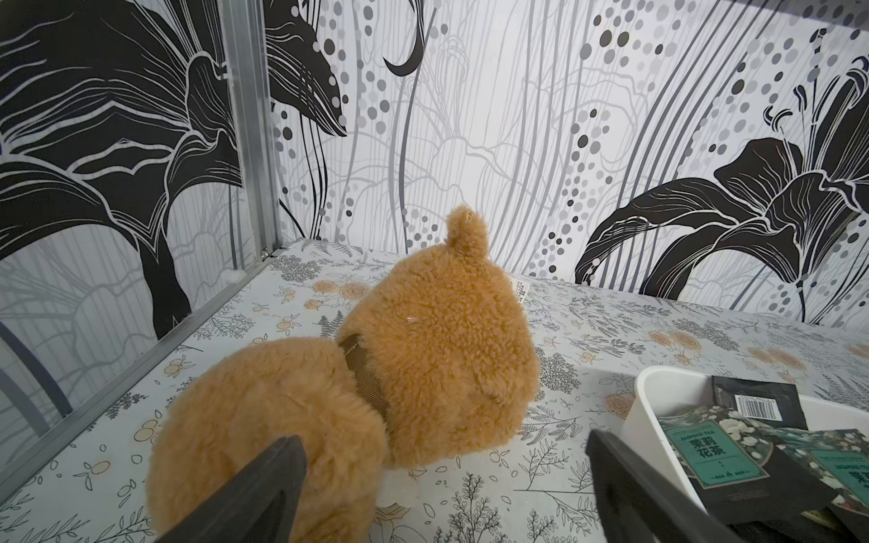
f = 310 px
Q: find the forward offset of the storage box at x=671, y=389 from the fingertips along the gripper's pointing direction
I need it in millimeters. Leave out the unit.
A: 137
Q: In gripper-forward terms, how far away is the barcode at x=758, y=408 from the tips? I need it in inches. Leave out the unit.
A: 5
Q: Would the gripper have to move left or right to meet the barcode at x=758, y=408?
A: right
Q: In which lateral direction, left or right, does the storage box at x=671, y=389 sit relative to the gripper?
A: right
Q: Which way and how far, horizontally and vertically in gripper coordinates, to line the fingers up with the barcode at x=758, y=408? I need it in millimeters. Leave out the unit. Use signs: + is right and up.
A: 275, -128
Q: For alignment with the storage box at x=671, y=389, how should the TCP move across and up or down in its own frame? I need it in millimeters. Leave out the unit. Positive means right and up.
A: 207, -121
